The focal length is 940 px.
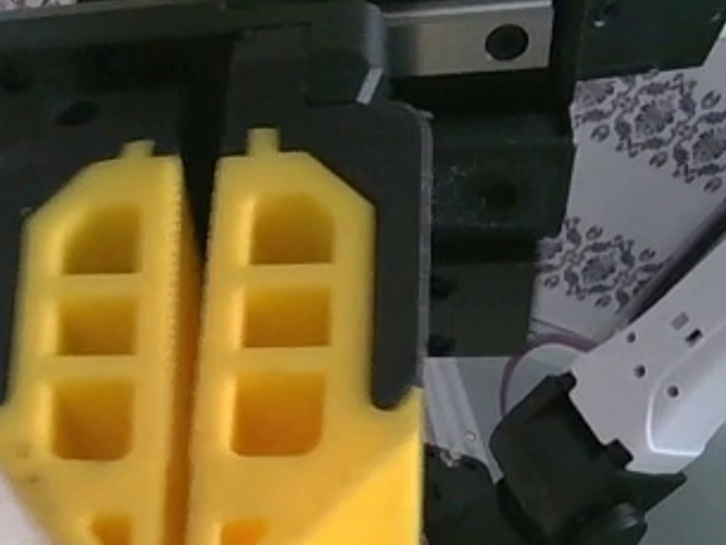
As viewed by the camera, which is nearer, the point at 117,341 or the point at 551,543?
the point at 117,341

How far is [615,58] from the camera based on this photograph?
22.9 cm

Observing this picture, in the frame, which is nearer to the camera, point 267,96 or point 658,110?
point 267,96

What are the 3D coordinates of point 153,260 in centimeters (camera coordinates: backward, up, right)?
(-11.5, 0.2, -2.6)

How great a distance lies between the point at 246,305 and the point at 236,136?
0.02 m

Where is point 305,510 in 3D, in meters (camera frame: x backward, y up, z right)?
(-0.101, -0.026, -0.006)

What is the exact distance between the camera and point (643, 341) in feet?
1.61

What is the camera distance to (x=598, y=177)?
2.633ft

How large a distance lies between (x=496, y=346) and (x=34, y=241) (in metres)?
0.09

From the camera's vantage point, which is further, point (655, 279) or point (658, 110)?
point (655, 279)

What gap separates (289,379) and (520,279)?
6.7 centimetres

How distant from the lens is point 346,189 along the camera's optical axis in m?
0.12

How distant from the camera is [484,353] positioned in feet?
0.58

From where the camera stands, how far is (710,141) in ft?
2.64

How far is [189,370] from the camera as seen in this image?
4.51 inches

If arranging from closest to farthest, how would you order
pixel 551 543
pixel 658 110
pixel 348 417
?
pixel 348 417
pixel 551 543
pixel 658 110

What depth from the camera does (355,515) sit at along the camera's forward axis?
0.10 m

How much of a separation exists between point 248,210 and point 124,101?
0.097 feet

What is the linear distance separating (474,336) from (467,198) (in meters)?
0.03

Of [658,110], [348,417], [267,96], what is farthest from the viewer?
[658,110]

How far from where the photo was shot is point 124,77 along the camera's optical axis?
0.14 meters

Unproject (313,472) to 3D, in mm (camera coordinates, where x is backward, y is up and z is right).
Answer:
(-102, -22, -5)

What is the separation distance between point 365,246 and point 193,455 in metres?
0.03
